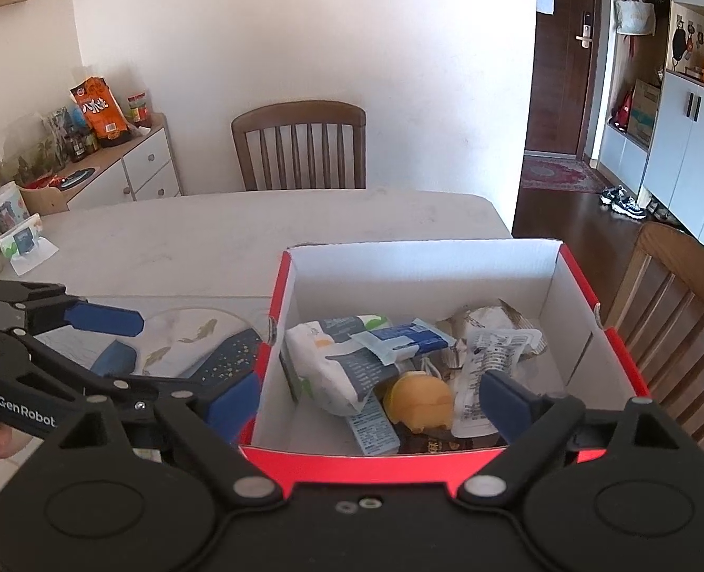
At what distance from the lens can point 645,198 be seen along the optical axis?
1.969 metres

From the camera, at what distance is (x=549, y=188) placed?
89.88 inches

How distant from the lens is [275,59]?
1.092 m

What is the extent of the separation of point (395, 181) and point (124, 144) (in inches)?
37.27

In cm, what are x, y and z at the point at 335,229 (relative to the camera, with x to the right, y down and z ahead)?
(-2.5, -8.5, 59.3)

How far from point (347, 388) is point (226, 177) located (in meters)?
1.270

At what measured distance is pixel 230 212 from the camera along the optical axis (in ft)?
2.182

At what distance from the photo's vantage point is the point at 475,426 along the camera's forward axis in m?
0.281

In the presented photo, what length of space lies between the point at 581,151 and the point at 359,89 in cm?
234.8

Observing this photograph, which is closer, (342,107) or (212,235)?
(212,235)

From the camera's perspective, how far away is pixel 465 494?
2.15 inches

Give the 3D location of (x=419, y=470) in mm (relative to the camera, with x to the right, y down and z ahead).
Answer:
(38, 105, 204)

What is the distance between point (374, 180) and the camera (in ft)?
4.415

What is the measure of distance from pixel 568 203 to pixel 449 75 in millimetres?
1481

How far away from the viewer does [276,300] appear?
0.316 meters

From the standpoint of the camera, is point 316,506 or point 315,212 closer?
point 316,506

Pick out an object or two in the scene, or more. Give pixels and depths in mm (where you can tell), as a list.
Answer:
- yellow toy [420, 399]: 277 mm
- red shoebox [420, 453]
- side cabinet [138, 166]: 1100 mm

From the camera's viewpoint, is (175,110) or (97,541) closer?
(97,541)
